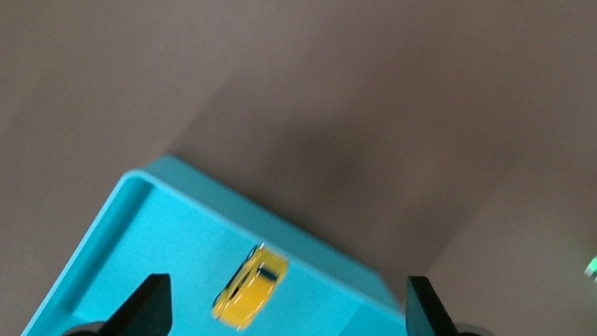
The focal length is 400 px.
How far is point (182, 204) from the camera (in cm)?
43.7
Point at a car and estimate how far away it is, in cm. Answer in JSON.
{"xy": [250, 287], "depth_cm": 41.9}
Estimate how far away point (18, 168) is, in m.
0.407
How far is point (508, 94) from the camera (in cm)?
46.4
